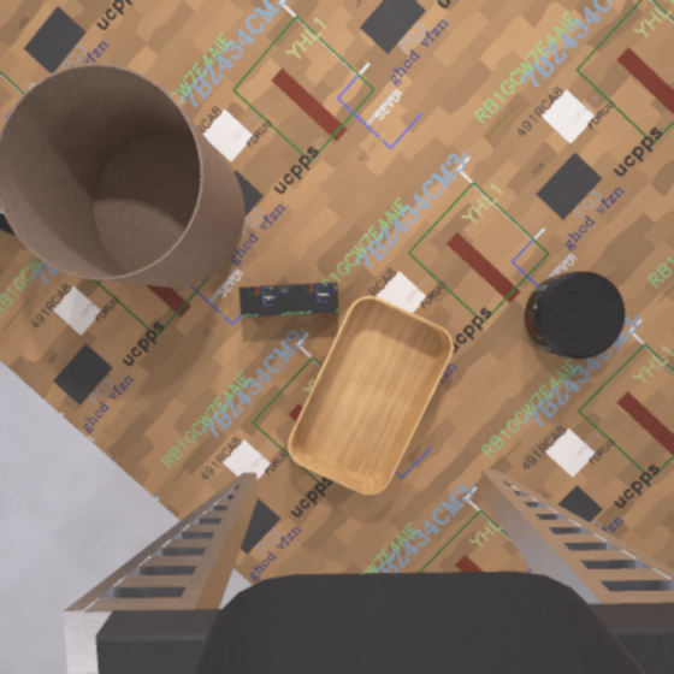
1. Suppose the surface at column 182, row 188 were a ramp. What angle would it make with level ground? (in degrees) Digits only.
0
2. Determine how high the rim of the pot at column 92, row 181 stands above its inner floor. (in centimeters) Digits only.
12.3
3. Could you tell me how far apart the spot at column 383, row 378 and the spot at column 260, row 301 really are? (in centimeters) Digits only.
15.0
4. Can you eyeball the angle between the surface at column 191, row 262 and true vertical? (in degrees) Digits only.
0
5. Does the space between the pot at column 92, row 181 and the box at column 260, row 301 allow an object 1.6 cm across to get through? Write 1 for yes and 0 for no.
1
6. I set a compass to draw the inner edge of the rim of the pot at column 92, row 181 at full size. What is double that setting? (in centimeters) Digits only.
15.4
